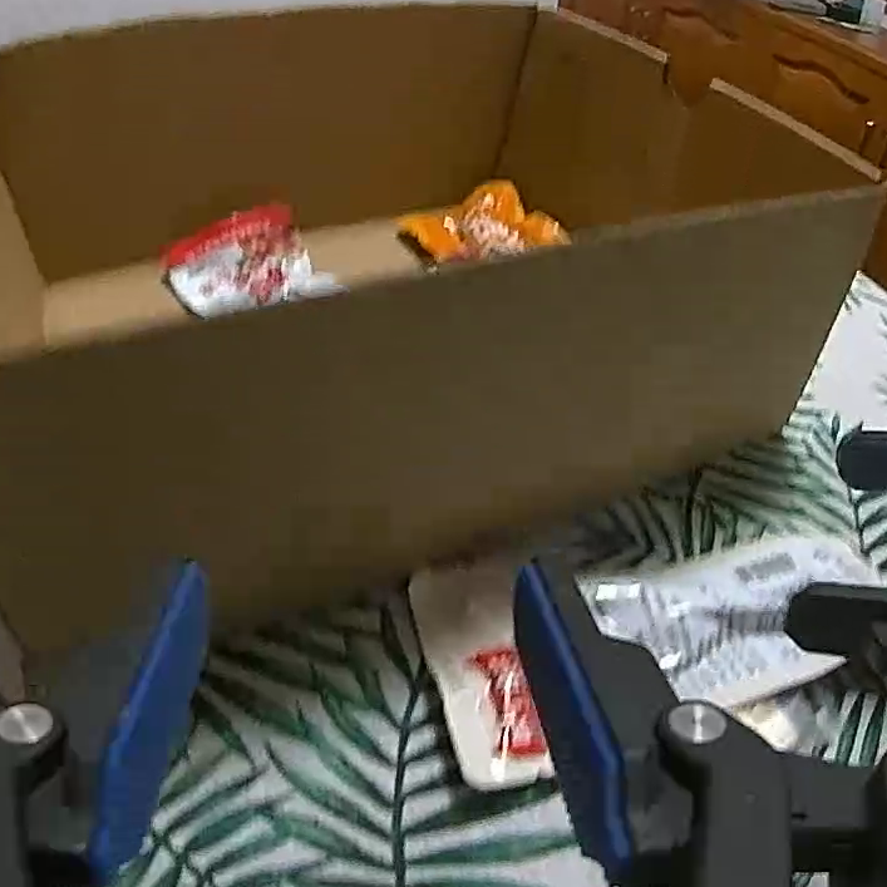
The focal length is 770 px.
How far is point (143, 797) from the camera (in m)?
0.079
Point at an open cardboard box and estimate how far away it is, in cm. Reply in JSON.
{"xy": [371, 408], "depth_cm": 17.7}
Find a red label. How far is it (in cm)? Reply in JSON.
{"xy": [497, 696], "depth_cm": 19.9}
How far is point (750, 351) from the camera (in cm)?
24.4
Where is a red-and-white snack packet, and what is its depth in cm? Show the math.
Location: (246, 270)
Opposite edges: (165, 283), (304, 244)
Apparent size = √((304 − 165)² + (283 − 244)²) = 144 px
Physical size ≈ 7.0 cm
Depth = focal length × physical size ÷ apparent size = 770 × 7.0 ÷ 144 = 37.4 cm
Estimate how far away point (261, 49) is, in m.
0.345
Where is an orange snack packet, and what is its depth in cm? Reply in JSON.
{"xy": [484, 220], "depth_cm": 39.5}
